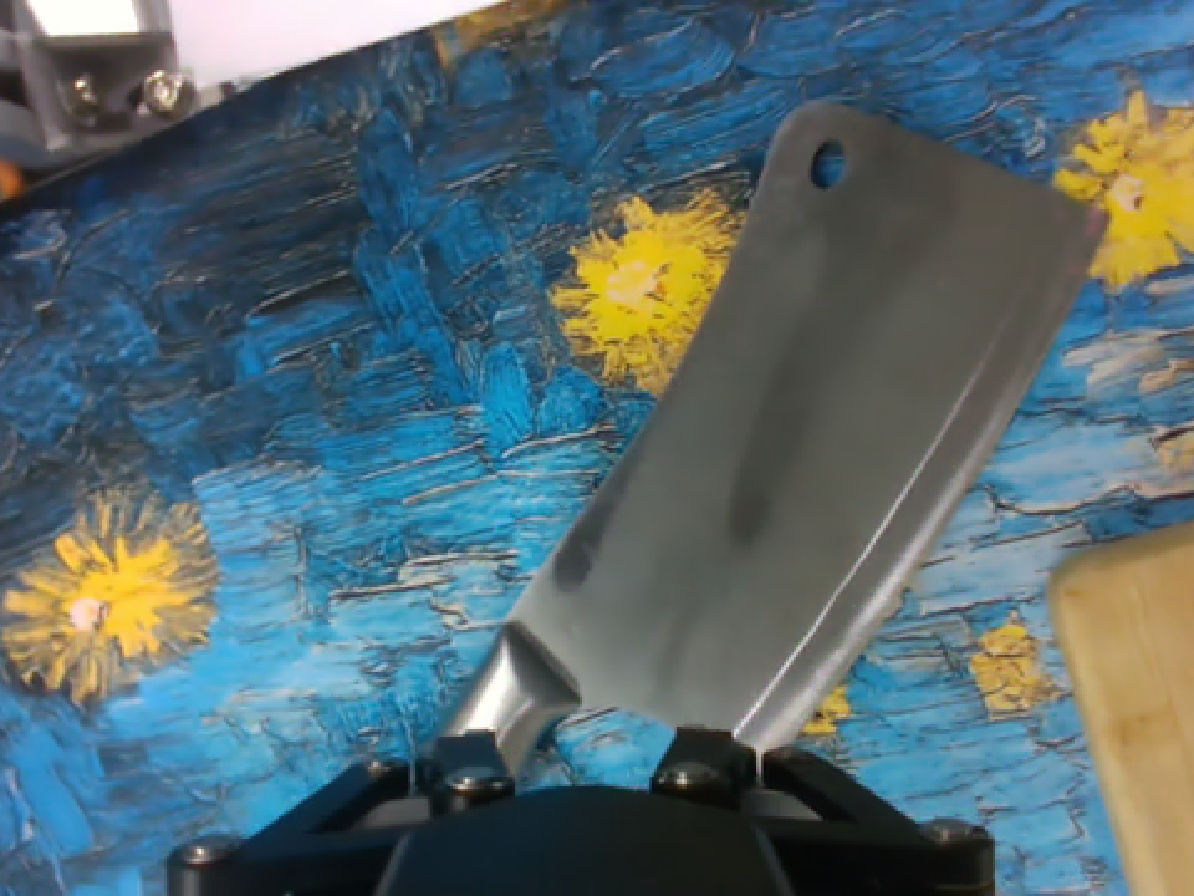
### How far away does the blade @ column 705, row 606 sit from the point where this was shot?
Around 29 centimeters.

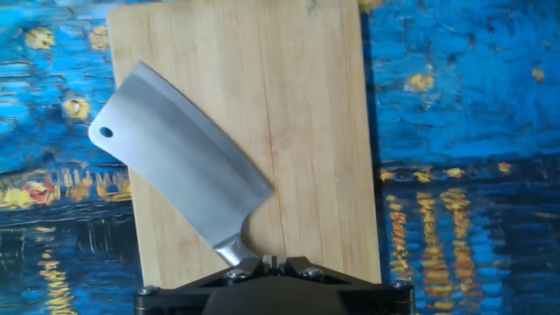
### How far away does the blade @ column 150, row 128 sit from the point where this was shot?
Around 37 centimeters.

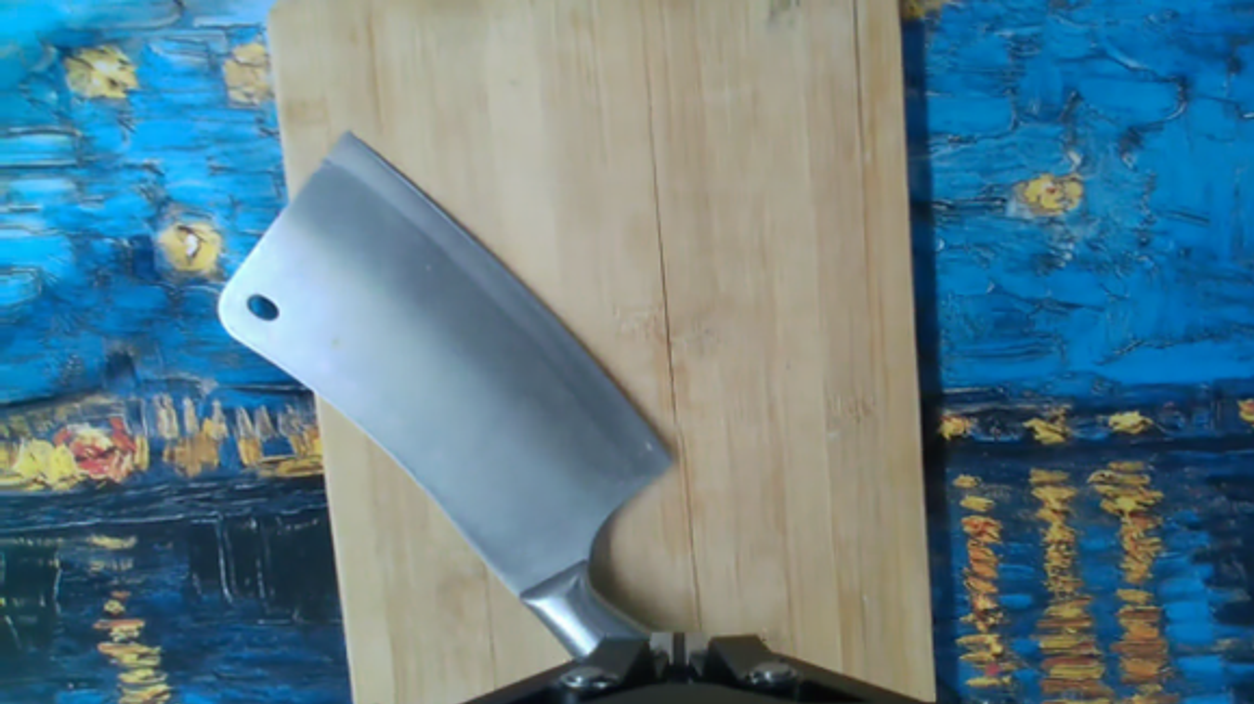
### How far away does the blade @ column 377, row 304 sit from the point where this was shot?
Around 37 centimeters.

